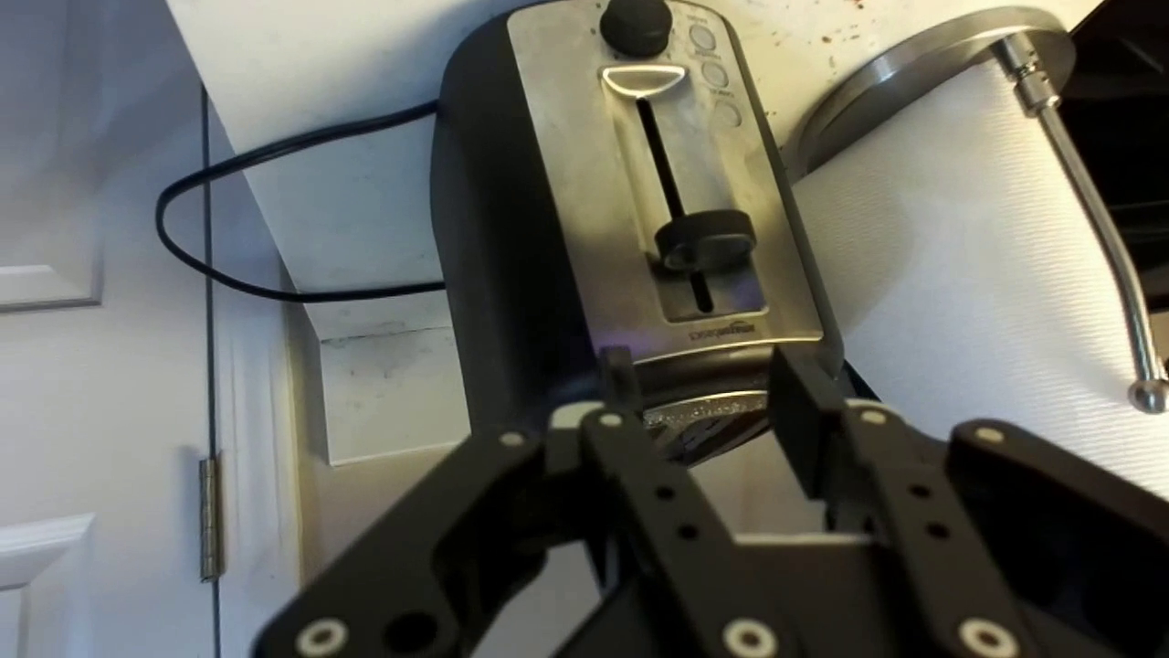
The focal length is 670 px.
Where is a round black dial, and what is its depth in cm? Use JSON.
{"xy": [637, 26], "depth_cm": 26.7}
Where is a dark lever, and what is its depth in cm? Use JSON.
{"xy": [708, 239], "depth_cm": 22.7}
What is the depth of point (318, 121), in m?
0.338
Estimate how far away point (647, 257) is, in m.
0.243
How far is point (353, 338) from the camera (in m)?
0.585
